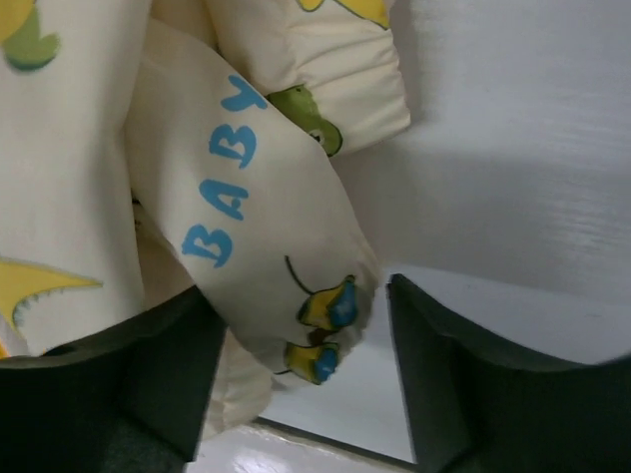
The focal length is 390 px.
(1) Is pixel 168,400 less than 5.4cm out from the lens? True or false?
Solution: false
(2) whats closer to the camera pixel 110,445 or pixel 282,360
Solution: pixel 110,445
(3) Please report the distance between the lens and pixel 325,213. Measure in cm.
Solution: 11.6
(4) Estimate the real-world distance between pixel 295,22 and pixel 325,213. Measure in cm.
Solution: 5.3
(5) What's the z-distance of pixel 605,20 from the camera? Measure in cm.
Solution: 10.6
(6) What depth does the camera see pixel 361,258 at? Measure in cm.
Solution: 12.4
